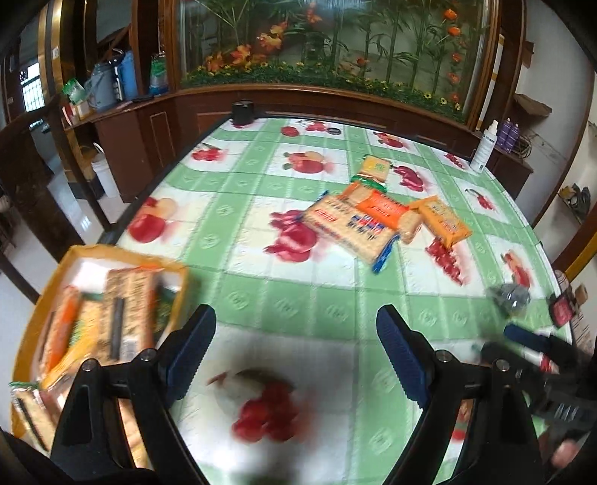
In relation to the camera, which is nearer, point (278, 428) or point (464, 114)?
point (278, 428)

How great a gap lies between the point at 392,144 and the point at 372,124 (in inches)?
28.43

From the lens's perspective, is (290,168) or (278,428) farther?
(290,168)

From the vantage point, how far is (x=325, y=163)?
0.399 m

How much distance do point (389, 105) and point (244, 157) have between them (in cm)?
99.1

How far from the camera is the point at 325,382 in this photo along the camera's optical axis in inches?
6.57

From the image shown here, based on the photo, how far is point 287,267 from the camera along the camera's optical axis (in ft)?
0.801

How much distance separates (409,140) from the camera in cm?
54.3

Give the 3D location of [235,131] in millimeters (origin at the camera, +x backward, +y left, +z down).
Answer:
(-485, 146, -261)

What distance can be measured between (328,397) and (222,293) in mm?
139

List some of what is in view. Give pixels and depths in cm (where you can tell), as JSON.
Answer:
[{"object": "green fruit-print cloth", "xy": [260, 194], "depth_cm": 32.4}, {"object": "yellow tray", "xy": [91, 254]}, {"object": "black jar", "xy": [243, 113], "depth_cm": 49.3}]

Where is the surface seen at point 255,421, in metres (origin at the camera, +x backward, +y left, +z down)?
(-0.140, 0.033, 0.140)

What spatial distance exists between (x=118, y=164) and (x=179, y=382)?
5.499 ft

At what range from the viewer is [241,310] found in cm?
20.7

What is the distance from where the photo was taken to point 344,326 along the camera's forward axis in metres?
0.204

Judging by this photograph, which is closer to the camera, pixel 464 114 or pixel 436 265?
pixel 436 265

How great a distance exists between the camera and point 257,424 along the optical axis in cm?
13.9

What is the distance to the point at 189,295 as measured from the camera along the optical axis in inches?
7.61
